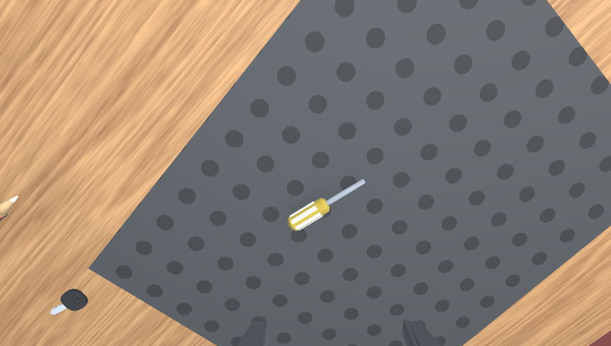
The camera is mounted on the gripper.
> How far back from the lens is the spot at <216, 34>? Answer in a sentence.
That's 26.8 cm.
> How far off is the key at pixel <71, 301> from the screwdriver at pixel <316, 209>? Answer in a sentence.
That's roughly 27.5 cm.
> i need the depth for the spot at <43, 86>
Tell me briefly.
Depth: 27.4 cm.
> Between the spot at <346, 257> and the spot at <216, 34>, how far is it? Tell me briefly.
Roughly 24.6 cm.
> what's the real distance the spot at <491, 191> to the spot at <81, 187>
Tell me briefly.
approx 39.8 cm
